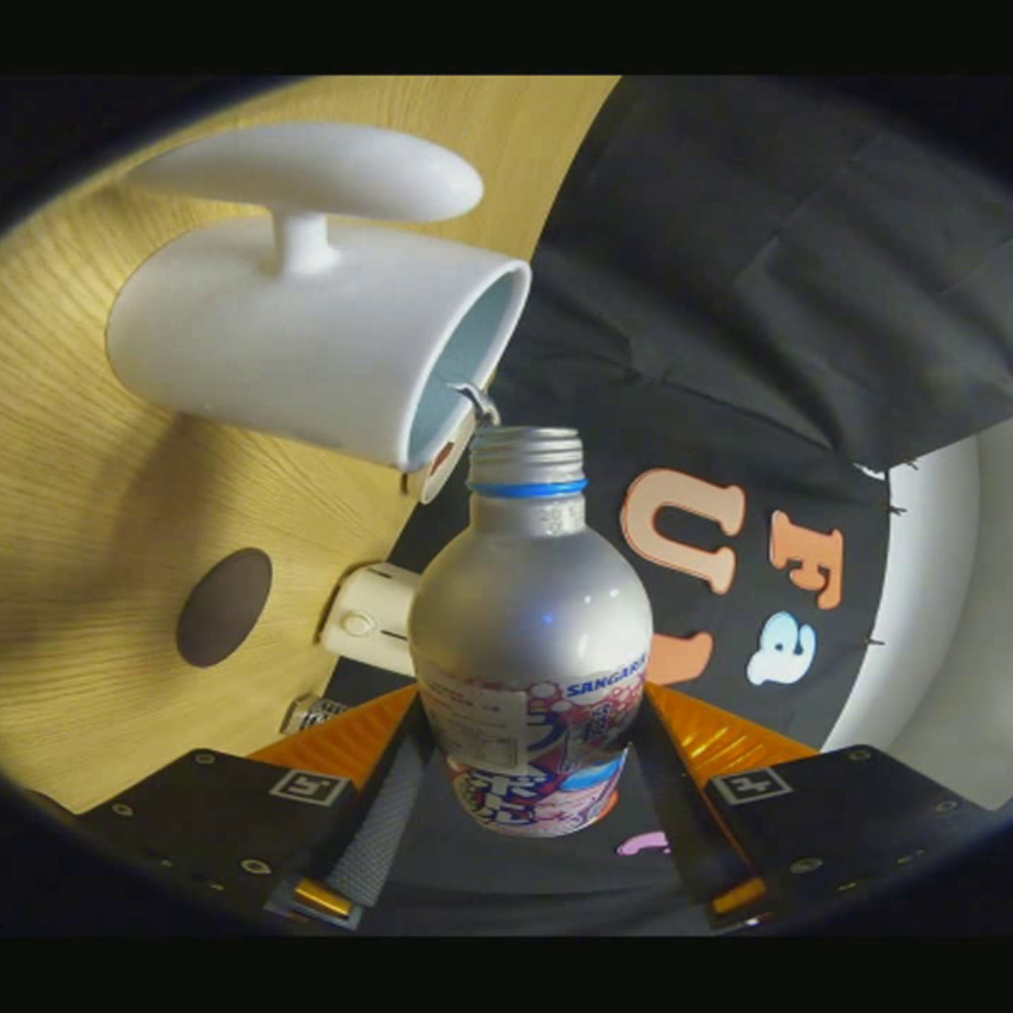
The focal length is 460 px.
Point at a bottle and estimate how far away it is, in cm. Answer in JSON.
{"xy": [532, 633], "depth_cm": 9.3}
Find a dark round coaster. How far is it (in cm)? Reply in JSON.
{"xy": [224, 607], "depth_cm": 24.4}
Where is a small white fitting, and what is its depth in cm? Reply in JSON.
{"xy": [369, 616], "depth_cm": 50.9}
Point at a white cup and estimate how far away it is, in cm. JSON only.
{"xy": [311, 338], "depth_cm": 8.0}
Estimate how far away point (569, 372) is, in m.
0.884
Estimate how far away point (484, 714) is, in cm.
9.8
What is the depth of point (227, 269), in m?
0.074
